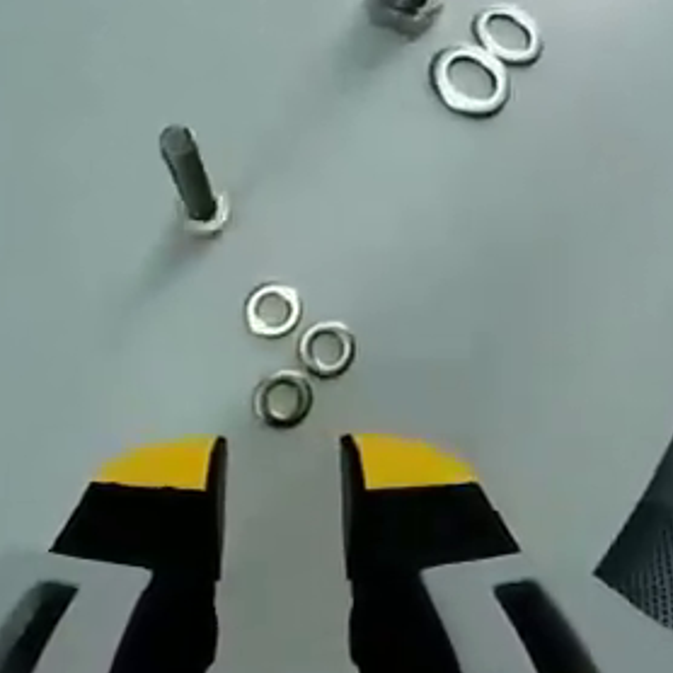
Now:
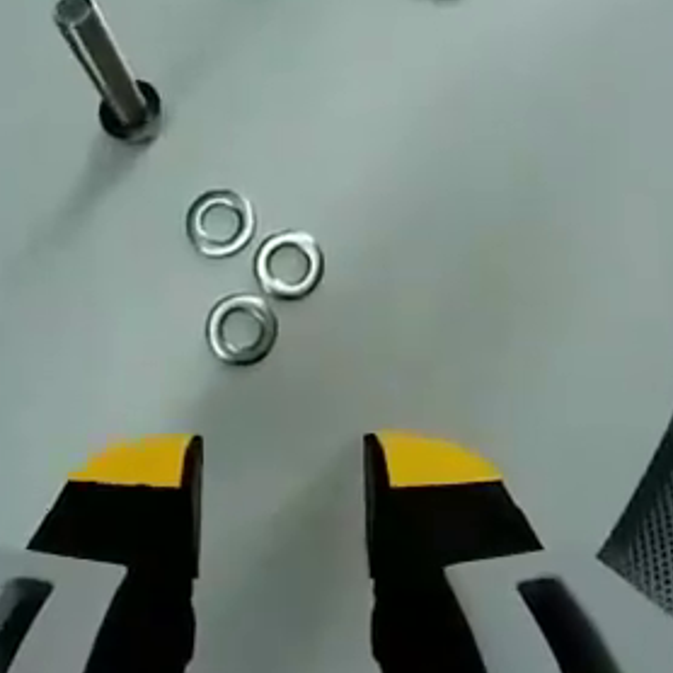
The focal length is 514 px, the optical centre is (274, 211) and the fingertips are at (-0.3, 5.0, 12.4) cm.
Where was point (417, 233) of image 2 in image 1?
[435, 327]
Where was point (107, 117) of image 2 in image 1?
[181, 211]
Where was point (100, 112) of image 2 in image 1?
[175, 206]
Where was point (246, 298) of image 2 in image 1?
[290, 372]
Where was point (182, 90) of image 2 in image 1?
[248, 189]
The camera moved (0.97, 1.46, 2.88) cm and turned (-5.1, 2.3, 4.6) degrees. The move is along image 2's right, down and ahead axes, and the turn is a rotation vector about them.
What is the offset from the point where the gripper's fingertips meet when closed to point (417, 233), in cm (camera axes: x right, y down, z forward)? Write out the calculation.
Same point in image 1: (435, 327)
Lens distortion: too large to triangulate
Depth by eye ≈ 14.4 cm
Right of the camera = (x - centre x) * depth / focal length = (417 - 274) * 14.4 / 514 = 4.0 cm
Down from the camera = (y - centre y) * depth / focal length = (233 - 211) * 14.4 / 514 = 0.6 cm
From the fingertips = (right, down, depth) - fingertips = (4.0, 0.6, 14.4) - (-0.3, 5.0, 12.4) = (4.3, -4.4, 2.0) cm
Would closing now pinch that exact spot? no
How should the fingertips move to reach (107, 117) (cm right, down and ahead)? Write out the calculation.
Same point in image 1: (181, 211)
Lens distortion: too large to triangulate
Depth by eye ≈ 14.0 cm
Right of the camera ≈ -4.8 cm
Down from the camera ≈ -2.7 cm
From the fingertips = (right, down, depth) - fingertips = (-4.8, -2.7, 14.0) - (-0.3, 5.0, 12.4) = (-4.5, -7.7, 1.6) cm
Would closing now pinch that exact spot? no
